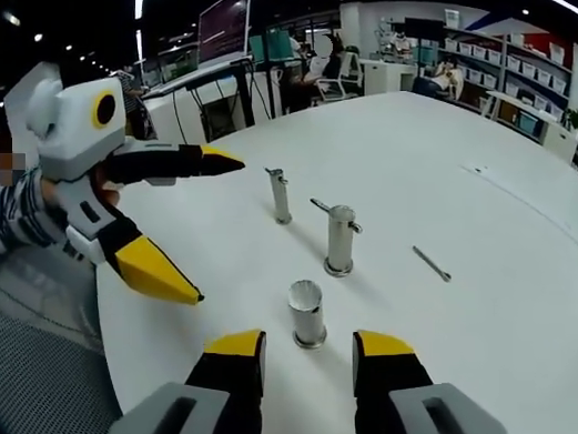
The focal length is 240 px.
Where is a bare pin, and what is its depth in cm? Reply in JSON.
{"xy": [306, 311], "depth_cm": 11.7}
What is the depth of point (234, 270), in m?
0.221
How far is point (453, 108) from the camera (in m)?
0.675
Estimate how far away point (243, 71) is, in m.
0.643
